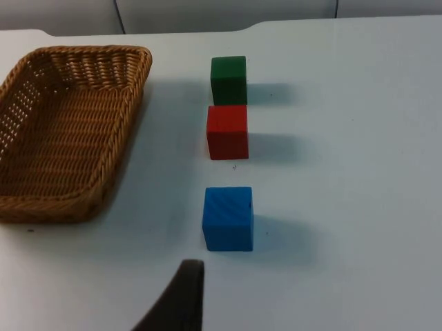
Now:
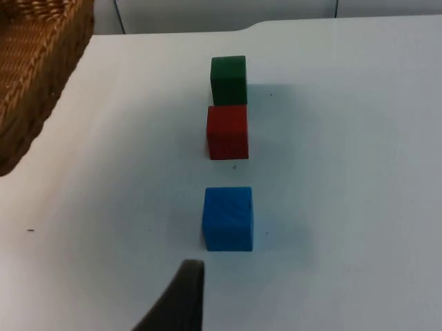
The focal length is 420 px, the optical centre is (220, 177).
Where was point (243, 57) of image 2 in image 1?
[243, 57]
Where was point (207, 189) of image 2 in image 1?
[207, 189]
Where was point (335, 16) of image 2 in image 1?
[335, 16]
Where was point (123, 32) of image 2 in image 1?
[123, 31]
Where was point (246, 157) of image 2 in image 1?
[247, 157]
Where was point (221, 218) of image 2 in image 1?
[221, 218]
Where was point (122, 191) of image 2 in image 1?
[122, 191]
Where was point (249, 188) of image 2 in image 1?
[250, 188]
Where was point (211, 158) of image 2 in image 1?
[211, 158]
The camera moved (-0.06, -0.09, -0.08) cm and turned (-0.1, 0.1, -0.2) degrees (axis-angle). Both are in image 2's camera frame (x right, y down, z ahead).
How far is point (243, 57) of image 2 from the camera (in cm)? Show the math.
Same point in image 1: (243, 57)
Lens distortion: small
Corrected for the turn = (243, 57) rotated by (0.1, -0.1, 0.2) degrees = (243, 56)
Shift in y = 56 − 57 = -1 px, too small to triangulate
Estimated depth ≈ 58.8 cm
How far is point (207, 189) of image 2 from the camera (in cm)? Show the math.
Same point in image 1: (207, 189)
Lens distortion: small
Corrected for the turn = (207, 189) rotated by (0.1, -0.1, 0.2) degrees = (206, 188)
Shift in x = 206 − 207 = -1 px, too small to triangulate
Estimated depth ≈ 44.6 cm
